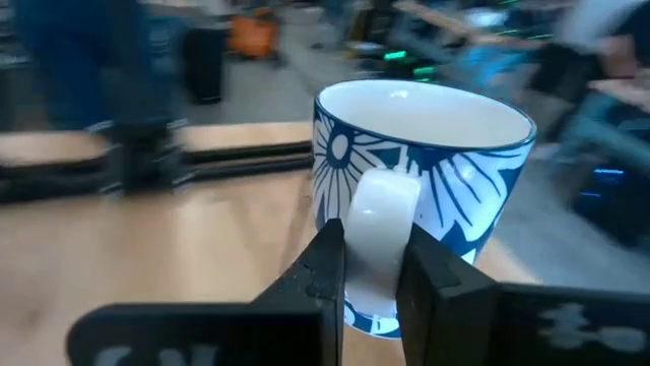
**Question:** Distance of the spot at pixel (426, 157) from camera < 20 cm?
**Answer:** Yes.

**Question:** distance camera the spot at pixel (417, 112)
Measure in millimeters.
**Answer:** Its depth is about 156 mm.

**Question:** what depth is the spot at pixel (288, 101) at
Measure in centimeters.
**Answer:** Close to 291.1 cm.

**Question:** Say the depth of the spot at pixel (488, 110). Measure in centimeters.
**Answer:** The camera is 14.0 cm from the spot at pixel (488, 110).

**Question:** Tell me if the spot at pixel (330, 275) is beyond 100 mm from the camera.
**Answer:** No.

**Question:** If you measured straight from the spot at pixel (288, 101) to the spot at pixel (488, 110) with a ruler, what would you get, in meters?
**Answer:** Best guess: 2.879 m.

